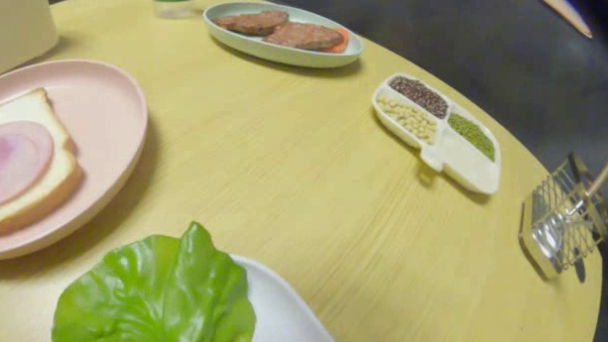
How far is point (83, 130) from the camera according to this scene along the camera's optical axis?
0.673 ft

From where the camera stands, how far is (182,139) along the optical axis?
0.24 m

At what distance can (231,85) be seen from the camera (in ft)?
1.02

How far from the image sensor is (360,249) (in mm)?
217

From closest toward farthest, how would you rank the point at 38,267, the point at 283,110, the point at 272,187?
the point at 38,267
the point at 272,187
the point at 283,110

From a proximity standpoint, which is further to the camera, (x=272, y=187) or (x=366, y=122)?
(x=366, y=122)

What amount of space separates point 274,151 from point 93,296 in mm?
180

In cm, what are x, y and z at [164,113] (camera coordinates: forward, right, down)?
(25.7, -11.4, -6.0)

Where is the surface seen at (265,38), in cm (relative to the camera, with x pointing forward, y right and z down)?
(36.9, -3.2, -18.7)

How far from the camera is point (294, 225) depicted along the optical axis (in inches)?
8.41

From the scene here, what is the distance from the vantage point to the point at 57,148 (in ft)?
0.56

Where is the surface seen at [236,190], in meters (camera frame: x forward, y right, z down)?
(0.219, -0.046, 0.015)

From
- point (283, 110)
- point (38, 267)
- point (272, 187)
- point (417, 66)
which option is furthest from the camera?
point (417, 66)

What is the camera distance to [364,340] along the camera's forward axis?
172mm

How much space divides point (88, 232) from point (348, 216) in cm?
17.7

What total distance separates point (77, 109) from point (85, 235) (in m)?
0.13

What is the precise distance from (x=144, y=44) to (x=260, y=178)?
0.27 m

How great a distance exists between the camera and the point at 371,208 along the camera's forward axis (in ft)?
0.81

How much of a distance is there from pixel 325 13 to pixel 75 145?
62.0 cm

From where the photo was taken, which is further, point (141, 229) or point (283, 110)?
point (283, 110)

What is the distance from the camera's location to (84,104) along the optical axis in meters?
0.22

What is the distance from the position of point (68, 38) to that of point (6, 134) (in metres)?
0.28
